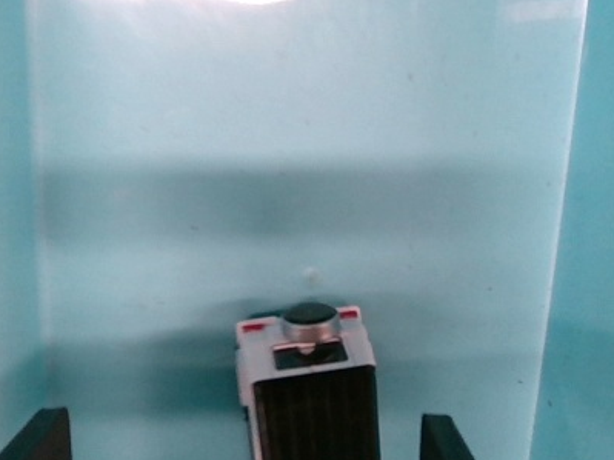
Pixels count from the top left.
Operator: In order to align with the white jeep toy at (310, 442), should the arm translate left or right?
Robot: That's right.
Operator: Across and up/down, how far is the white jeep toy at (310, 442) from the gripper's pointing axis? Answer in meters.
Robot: The gripper should go 0.018 m right and 0.026 m down.
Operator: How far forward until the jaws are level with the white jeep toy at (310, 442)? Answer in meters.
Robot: The white jeep toy at (310, 442): 0.040 m.
